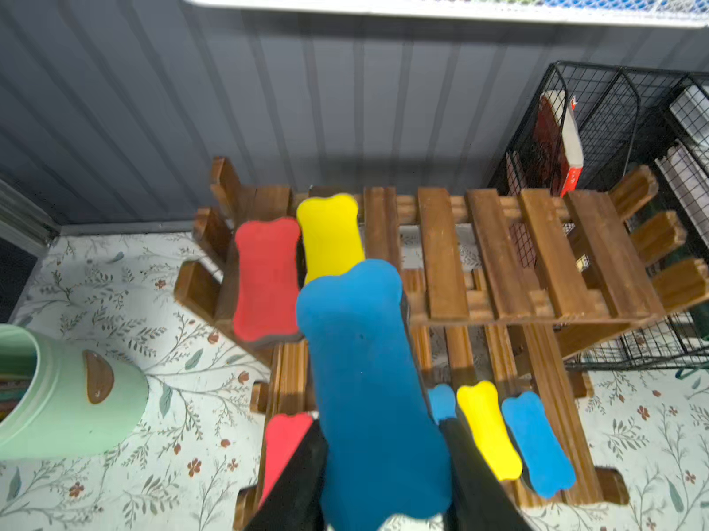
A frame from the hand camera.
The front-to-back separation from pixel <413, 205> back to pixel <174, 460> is 154 millimetres.
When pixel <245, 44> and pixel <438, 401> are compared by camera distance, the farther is pixel <245, 44>.
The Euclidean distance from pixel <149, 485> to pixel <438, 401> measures 363 millimetres.
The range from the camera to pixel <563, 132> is 327 millimetres.
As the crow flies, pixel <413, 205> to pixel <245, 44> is 275 millimetres.
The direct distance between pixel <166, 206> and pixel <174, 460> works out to 381 millimetres.
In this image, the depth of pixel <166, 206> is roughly 559 millimetres.
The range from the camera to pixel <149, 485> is 376 millimetres.
